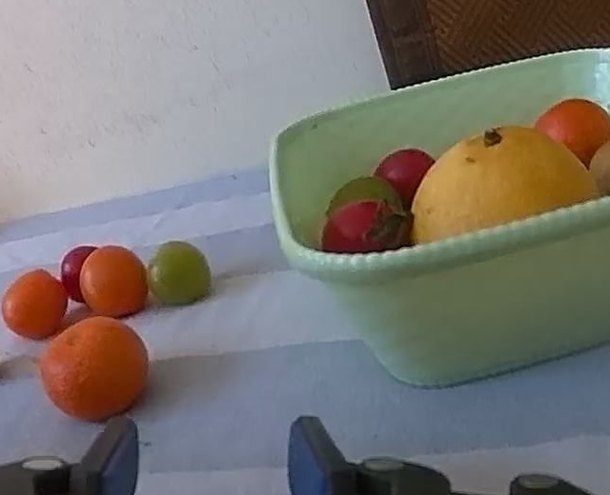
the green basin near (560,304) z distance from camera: 18.0 centimetres
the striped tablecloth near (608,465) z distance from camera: 15.5 centimetres
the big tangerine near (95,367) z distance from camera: 22.1 centimetres
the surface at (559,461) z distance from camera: 16.2 centimetres
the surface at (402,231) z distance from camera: 21.5 centimetres
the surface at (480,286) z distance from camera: 17.1 centimetres
